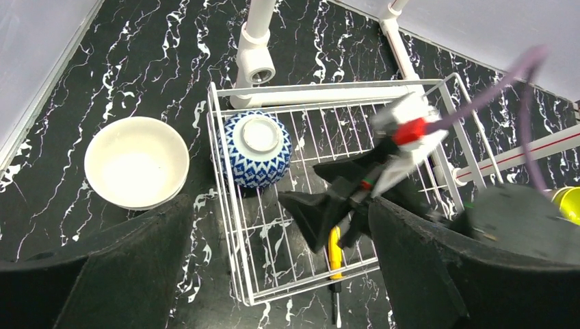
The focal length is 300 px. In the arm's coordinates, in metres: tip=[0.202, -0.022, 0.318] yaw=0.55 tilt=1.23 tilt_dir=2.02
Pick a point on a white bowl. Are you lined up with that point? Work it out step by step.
White bowl: pixel (137, 162)
Spot straight below the gripper: (221, 247)
Error right in the image ≈ -0.123 m
Error up in the image ≈ 0.106 m
Image right, in the arm's axes = (cos(yaw), sin(yaw)) = (cos(0.55), sin(0.55)) = (0.853, 0.523)
Image up, in the arm's axes = (-sin(yaw), cos(yaw)) = (-0.523, 0.853)
Move = error right × image right + error up × image up = -0.123 × (0.853, 0.523) + 0.106 × (-0.523, 0.853) = (-0.160, 0.026) m
Target = tip + move = (0.202, -0.022) + (-0.160, 0.026) = (0.042, 0.004) m
Length of the move = √((-0.160)² + 0.026²) = 0.162 m
Lined up (within 0.02 m)? 0.162 ≥ 0.02, so no
